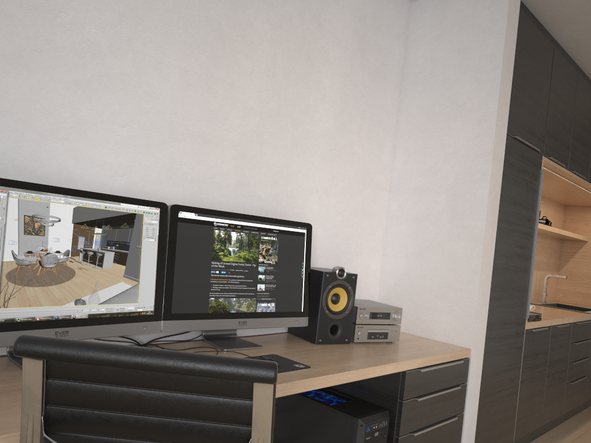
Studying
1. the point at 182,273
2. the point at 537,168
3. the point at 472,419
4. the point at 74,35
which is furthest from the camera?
the point at 537,168

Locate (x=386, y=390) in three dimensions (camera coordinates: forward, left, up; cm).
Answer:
(222, -39, -73)

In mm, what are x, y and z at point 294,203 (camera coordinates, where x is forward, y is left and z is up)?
(2468, 4, 85)

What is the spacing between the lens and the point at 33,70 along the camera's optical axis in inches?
62.4

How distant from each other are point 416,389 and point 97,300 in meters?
1.40

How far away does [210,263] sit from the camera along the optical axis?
6.44 feet

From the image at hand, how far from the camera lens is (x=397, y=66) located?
303 centimetres

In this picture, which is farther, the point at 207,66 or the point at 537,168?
the point at 537,168

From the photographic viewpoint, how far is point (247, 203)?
225cm

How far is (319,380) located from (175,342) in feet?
2.00

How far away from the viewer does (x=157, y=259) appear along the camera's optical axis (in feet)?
5.93

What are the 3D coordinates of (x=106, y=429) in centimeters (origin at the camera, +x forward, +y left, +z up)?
(97, 36, -39)

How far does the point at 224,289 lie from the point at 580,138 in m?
3.06

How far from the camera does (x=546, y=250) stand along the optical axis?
16.9ft

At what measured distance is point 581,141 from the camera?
376 cm

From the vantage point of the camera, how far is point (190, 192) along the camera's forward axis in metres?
2.03

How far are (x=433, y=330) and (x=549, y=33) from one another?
2063mm

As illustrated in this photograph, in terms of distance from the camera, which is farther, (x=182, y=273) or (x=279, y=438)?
(x=279, y=438)

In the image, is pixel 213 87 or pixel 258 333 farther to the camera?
pixel 258 333

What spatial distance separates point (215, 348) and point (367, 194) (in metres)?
1.32

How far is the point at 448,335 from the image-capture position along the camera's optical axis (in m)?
2.71

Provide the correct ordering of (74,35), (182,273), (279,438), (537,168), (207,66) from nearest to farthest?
(74,35) → (182,273) → (207,66) → (279,438) → (537,168)

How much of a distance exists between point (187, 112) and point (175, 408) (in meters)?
1.31
